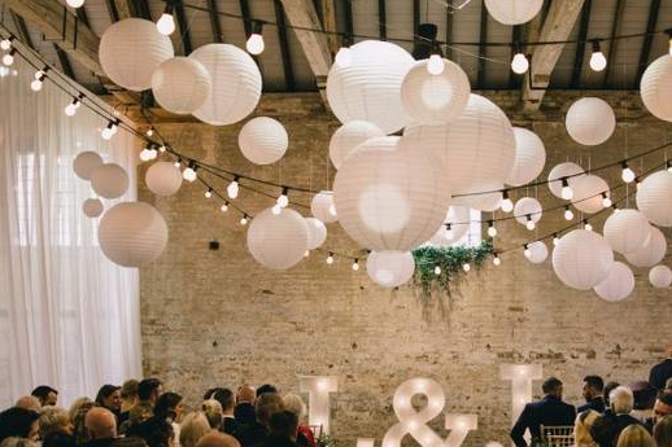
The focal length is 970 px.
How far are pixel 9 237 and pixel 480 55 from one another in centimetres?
608

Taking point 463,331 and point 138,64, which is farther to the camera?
point 463,331

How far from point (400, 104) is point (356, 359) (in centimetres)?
727

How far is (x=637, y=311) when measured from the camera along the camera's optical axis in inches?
481

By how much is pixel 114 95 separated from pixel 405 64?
7746 mm

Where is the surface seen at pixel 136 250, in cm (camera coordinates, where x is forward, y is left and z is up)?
(712, 142, -20)

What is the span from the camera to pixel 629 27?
11373 mm

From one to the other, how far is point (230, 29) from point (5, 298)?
4.39 m

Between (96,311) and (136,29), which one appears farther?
(96,311)

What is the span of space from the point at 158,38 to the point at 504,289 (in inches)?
286

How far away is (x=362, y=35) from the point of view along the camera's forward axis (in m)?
11.6

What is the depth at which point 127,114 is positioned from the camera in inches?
522

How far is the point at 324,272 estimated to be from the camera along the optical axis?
41.7 feet

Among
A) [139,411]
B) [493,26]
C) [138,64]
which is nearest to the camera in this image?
[138,64]

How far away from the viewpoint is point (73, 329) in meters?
10.9

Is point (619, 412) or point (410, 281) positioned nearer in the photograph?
point (619, 412)

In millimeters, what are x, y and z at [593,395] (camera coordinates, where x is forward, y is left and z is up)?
(8717, -2358, -1582)

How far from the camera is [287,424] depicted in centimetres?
584

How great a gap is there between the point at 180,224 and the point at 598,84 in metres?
5.80

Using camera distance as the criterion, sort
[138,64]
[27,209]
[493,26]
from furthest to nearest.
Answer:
[493,26]
[27,209]
[138,64]

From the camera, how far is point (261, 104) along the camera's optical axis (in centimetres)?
1295

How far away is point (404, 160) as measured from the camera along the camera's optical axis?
471 cm

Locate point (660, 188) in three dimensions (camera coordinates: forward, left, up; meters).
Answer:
(7.28, -2.49, 0.27)
